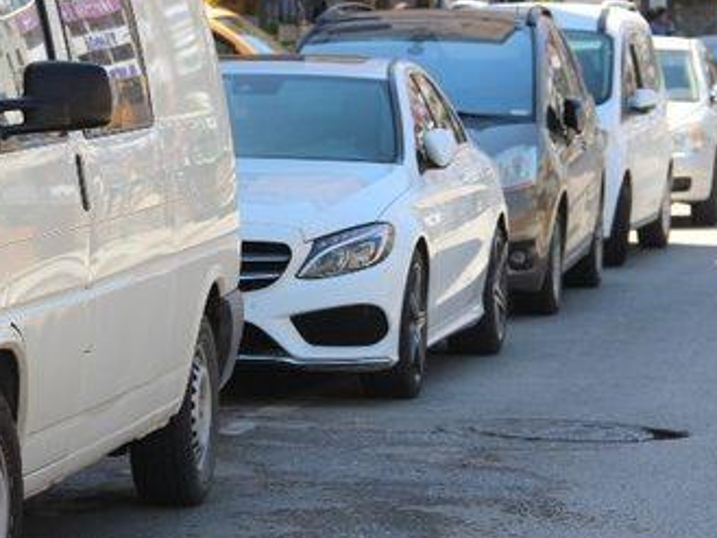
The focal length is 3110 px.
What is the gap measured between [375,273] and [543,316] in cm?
482

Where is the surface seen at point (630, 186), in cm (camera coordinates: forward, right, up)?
(2201, 192, 58)

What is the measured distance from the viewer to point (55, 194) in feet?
27.8

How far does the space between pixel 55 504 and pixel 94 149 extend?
2.10 m

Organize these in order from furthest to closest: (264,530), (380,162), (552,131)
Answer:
(552,131) → (380,162) → (264,530)

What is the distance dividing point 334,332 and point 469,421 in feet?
2.48

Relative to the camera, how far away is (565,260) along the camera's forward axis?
18.8m

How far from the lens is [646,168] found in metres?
22.7

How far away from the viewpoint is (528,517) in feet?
34.4

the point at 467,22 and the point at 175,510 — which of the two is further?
the point at 467,22

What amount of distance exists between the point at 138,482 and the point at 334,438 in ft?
6.86

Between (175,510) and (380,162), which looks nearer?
(175,510)

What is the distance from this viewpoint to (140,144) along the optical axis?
941 centimetres

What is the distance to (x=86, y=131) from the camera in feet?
29.0

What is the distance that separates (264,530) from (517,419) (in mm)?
3299

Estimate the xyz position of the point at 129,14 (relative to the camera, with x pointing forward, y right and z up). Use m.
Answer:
(9.66, -0.71, 0.79)

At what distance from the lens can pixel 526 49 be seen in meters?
18.4

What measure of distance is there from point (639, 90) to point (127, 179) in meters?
13.1

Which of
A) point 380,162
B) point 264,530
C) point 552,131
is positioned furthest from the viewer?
point 552,131

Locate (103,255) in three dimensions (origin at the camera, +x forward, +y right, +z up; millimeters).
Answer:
(8899, -730, 37)

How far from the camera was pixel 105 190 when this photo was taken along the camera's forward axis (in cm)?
896

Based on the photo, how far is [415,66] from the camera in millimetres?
15419

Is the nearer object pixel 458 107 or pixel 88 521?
pixel 88 521
